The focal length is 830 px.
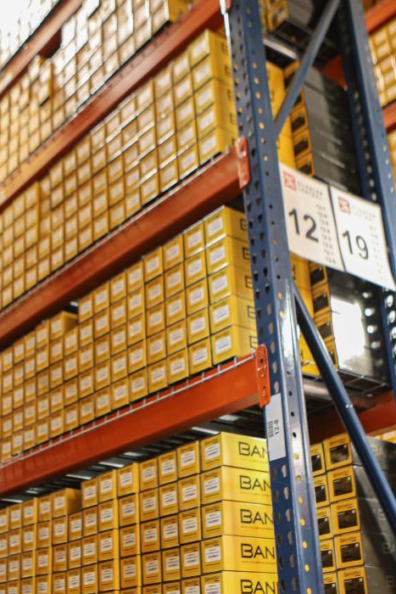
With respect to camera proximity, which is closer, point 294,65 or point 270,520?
point 270,520

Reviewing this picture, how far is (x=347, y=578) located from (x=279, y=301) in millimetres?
894

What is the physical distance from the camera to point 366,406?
3.01 m

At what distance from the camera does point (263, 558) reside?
2.54m

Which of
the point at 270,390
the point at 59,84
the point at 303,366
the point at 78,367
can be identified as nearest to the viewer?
the point at 270,390

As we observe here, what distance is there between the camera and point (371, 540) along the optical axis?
2593mm

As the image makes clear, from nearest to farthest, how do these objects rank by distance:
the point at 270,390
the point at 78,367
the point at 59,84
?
the point at 270,390
the point at 78,367
the point at 59,84

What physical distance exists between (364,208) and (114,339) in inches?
40.9

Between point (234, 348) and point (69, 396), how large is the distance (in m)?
1.02

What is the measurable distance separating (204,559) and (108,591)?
0.52 meters

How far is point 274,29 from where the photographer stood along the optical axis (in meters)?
3.26

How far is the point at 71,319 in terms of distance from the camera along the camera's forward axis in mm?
3553

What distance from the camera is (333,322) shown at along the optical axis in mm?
2834

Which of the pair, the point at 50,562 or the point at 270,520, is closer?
the point at 270,520

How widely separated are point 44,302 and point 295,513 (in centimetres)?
190

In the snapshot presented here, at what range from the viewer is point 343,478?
266cm

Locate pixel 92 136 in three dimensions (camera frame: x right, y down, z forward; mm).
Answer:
(-471, -707, 3710)

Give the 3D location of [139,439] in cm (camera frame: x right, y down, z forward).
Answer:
(-20, 50, 287)

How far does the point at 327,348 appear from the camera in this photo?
2.84 meters

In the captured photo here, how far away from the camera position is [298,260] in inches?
120

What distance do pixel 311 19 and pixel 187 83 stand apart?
0.58m

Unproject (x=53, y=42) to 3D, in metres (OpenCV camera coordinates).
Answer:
(-0.76, -1.33, 4.42)

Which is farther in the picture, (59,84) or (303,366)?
(59,84)
